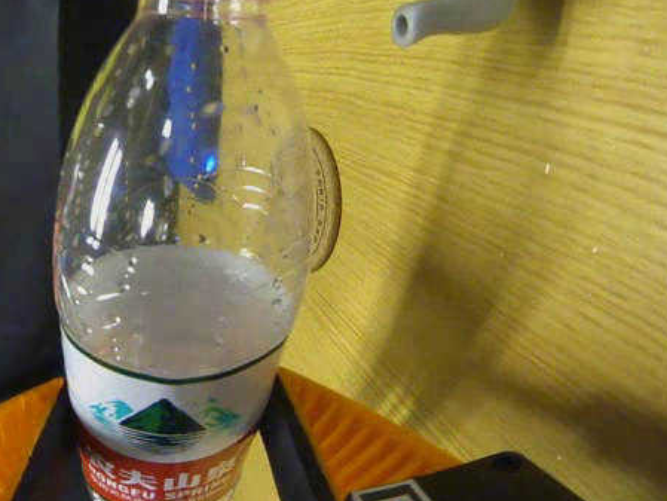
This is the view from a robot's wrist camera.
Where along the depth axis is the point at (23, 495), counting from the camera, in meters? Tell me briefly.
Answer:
Around 0.072 m.
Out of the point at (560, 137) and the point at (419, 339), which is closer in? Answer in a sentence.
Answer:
The closer one is the point at (560, 137).
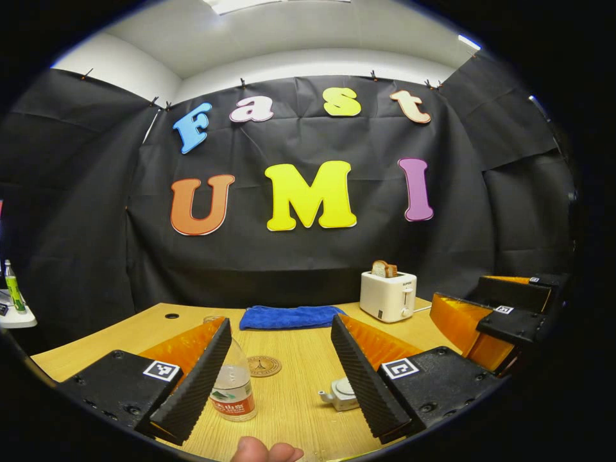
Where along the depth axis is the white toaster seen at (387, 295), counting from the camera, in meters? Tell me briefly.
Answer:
Around 0.513 m.
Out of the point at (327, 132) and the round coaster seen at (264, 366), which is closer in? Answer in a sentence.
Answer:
The closer one is the round coaster seen at (264, 366).
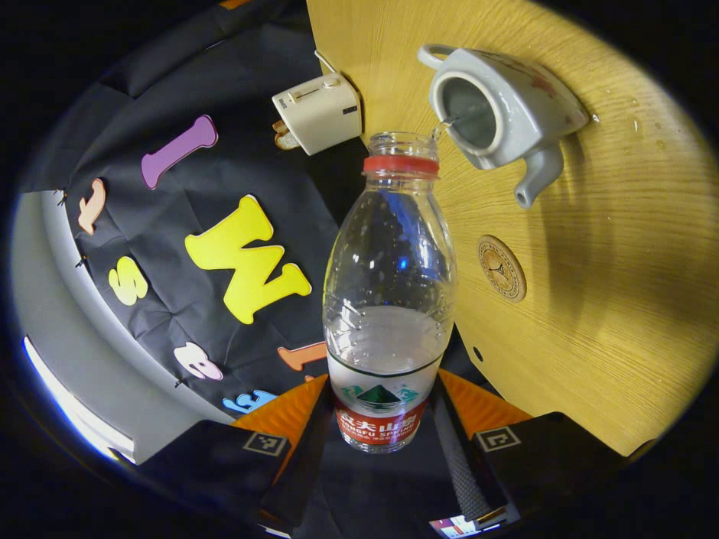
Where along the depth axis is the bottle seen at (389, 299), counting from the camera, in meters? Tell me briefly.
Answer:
Around 0.091 m.
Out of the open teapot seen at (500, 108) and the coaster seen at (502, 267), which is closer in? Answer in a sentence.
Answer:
The closer one is the open teapot.
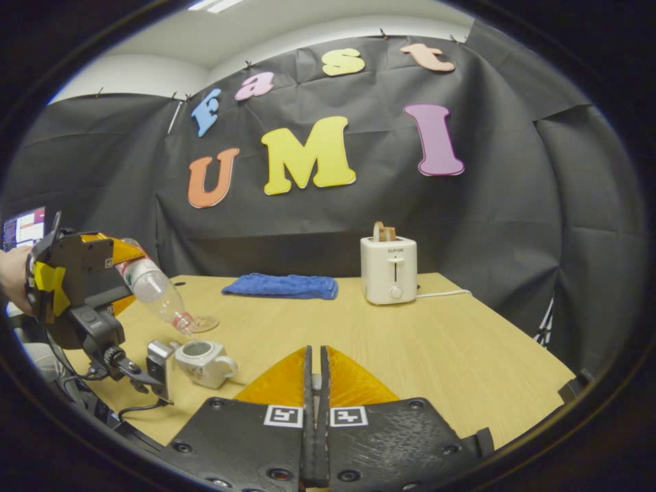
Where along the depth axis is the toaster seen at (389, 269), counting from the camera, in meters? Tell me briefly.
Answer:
Around 0.477 m.
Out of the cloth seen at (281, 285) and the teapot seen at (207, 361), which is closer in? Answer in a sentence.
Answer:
The closer one is the teapot.
